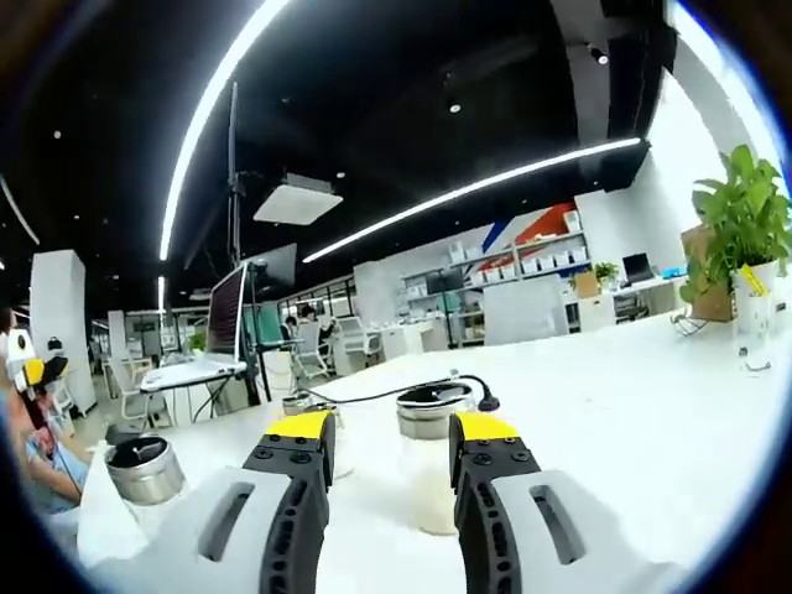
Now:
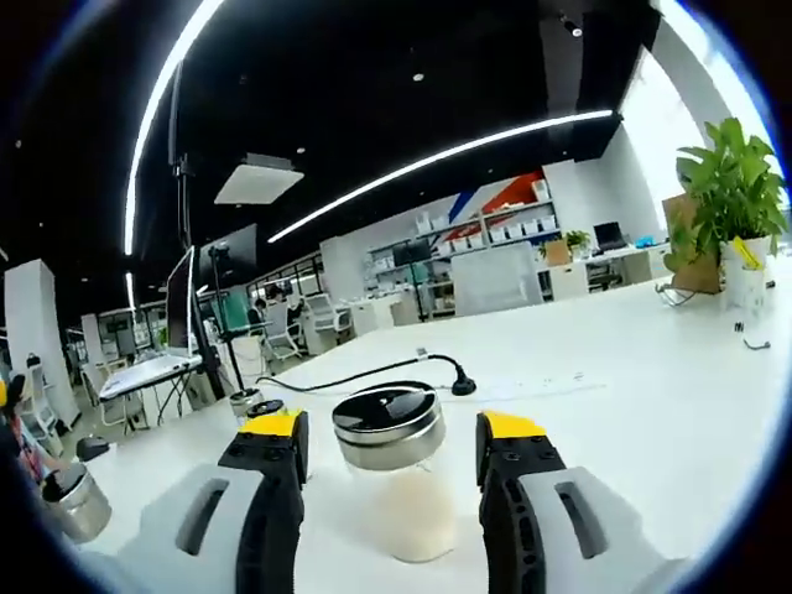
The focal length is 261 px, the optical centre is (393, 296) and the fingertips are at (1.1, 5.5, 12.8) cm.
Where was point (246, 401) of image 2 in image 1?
[298, 403]
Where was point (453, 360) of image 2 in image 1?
[481, 380]
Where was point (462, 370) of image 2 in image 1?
[488, 389]
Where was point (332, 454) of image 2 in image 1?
[360, 459]
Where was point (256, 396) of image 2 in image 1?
[307, 400]
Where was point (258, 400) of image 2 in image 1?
[308, 403]
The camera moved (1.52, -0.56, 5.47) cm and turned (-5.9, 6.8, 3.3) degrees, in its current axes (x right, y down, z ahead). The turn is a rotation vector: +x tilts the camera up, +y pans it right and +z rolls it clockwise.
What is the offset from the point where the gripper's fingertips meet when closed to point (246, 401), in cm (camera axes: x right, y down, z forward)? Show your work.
Same point in image 1: (298, 403)
Lens distortion: too large to triangulate
Depth ≈ 25.6 cm
Right of the camera ≈ -17.4 cm
Down from the camera ≈ 12.4 cm
Offset = (right, down, depth) - fingertips = (-17.4, 12.4, 25.6) - (1.1, 5.5, 12.8) = (-18.5, 6.9, 12.8) cm
Between the fingers? no
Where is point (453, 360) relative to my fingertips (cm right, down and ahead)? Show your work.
Same point in image 1: (481, 380)
Lens distortion: too large to triangulate
Depth ≈ 36.4 cm
Right of the camera ≈ 8.6 cm
Down from the camera ≈ 9.3 cm
Offset = (right, down, depth) - fingertips = (8.6, 9.3, 36.4) - (1.1, 5.5, 12.8) = (7.5, 3.8, 23.6) cm
Between the fingers? no
